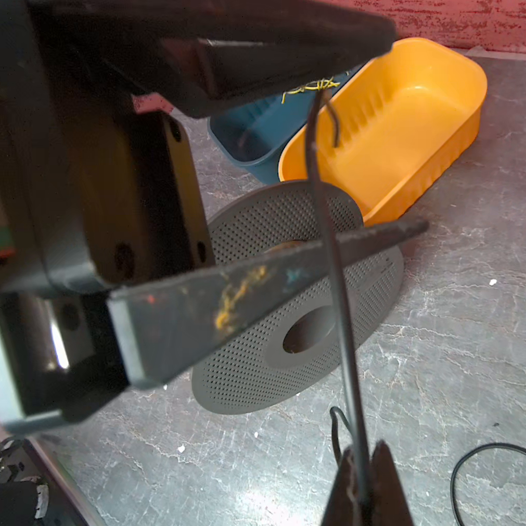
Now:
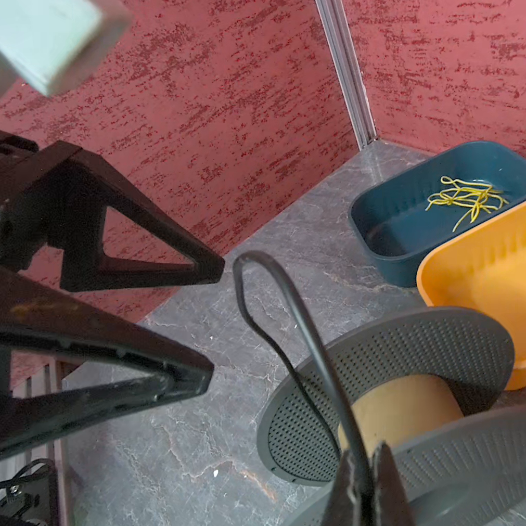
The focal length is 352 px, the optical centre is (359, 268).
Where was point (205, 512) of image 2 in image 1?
[166, 415]
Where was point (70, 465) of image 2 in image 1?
[39, 432]
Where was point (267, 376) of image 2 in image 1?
hidden
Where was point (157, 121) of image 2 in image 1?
out of view
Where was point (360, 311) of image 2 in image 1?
hidden
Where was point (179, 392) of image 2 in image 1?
moved
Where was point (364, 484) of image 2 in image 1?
on the gripper
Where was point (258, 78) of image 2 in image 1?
out of view
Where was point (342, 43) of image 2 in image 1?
out of view
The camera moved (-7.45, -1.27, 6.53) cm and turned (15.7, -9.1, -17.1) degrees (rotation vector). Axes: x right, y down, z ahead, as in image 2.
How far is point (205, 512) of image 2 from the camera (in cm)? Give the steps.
In image 1: (166, 415)
Lens distortion: small, but non-square pixels can throw off triangulation
Depth ~ 35.9 cm
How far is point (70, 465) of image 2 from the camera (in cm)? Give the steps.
In image 1: (39, 432)
Lens distortion: small, but non-square pixels can throw off triangulation
Depth ~ 44.5 cm
